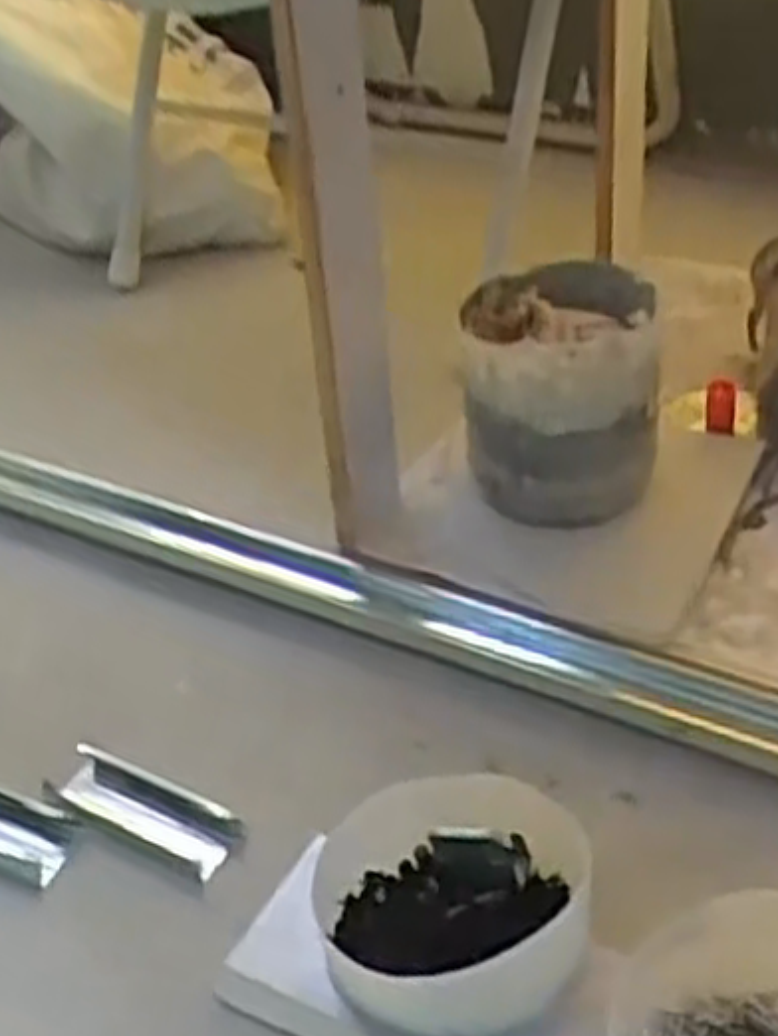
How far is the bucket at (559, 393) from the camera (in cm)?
111.7
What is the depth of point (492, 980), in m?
0.763
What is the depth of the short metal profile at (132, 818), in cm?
99.5
